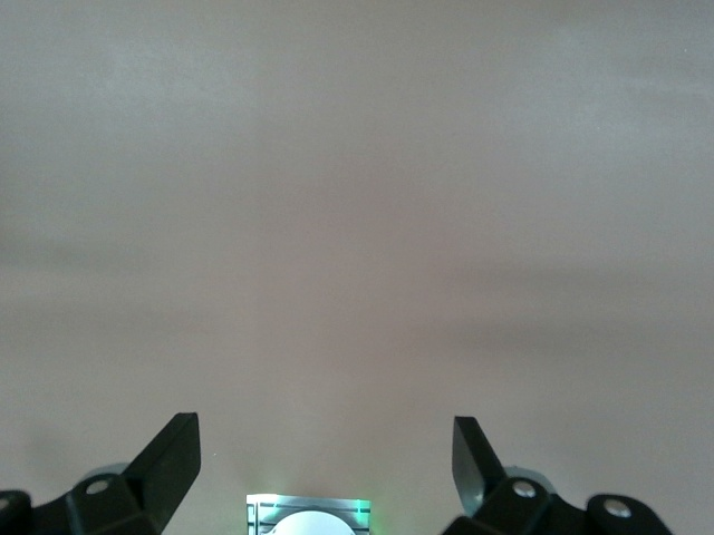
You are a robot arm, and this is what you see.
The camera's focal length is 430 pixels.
**How far does the spot at pixel x=339, y=324 lie from the point of view of this shot? Reply in plain English.**
Depth: 60.2 cm.

**What is the distance between the camera and the spot at pixel x=309, y=268? Reply in plain English.**
Looks like 58.1 cm.

**Quick one: depth of the spot at pixel x=470, y=343? Reply in plain English.**
60.9 cm, roughly.

**Depth reading at the spot at pixel x=681, y=373? Reply in plain English.**
61.8 cm.

**What's the depth of the spot at pixel x=107, y=406 in this frame? Reply in plain English.**
Estimated at 63.8 cm.

